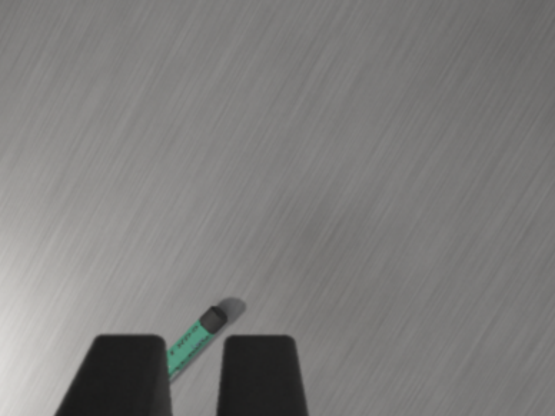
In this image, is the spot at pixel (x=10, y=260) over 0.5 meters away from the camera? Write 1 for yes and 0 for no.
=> 0
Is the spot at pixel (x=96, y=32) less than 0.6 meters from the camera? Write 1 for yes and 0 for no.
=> 1
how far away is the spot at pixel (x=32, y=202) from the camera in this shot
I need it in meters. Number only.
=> 0.271
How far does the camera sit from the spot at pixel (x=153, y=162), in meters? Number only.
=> 0.267
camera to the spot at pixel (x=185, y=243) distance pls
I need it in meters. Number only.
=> 0.268
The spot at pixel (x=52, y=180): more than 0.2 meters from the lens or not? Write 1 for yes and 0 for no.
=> 1
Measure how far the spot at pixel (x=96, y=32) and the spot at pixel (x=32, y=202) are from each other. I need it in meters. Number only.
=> 0.075
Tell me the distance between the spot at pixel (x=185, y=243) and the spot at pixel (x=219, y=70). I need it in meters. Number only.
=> 0.072
